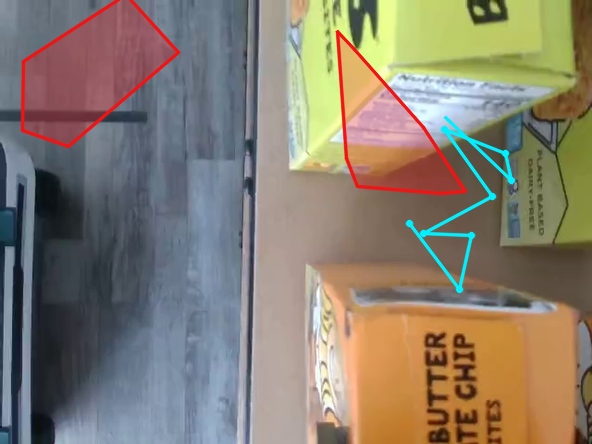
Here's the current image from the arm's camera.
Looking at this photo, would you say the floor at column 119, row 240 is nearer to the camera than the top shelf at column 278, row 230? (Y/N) N.
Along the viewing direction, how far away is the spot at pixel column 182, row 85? 1010 mm.
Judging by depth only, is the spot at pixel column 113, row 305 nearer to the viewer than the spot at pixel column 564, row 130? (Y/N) N.
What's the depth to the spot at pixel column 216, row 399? 983 mm.
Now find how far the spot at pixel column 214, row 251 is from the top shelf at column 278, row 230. 743 mm.
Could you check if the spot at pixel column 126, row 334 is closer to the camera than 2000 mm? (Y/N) Y.
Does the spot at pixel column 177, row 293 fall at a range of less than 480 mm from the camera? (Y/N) N.
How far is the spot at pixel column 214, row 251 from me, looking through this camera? 1003 mm.
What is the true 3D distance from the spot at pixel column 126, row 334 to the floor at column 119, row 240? 162 mm.
